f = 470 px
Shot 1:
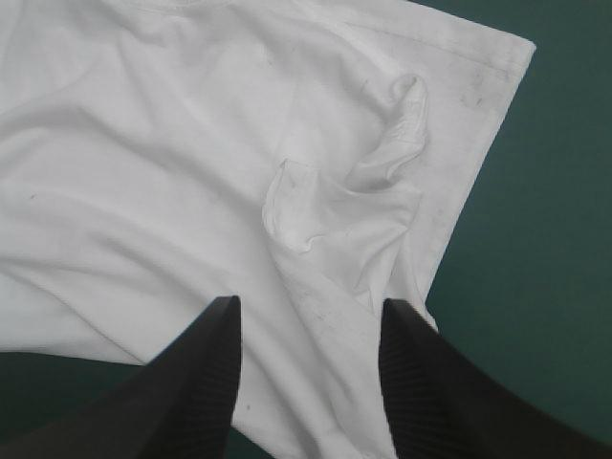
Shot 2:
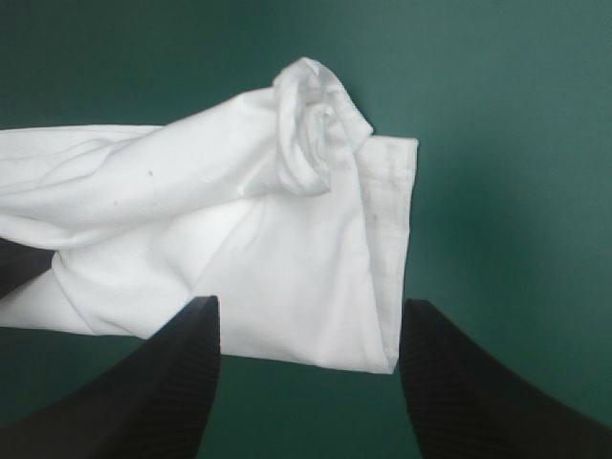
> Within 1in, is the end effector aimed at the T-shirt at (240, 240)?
no
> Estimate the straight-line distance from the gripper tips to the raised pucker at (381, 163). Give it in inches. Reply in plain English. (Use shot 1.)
Distance from the claw tips to the raised pucker at (381, 163) is estimated at 6.8in.
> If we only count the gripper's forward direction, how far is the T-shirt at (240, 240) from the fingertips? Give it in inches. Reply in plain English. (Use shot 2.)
Projected onto the approach axis, the distance from the fingertips to the T-shirt at (240, 240) comes to 5.2in.
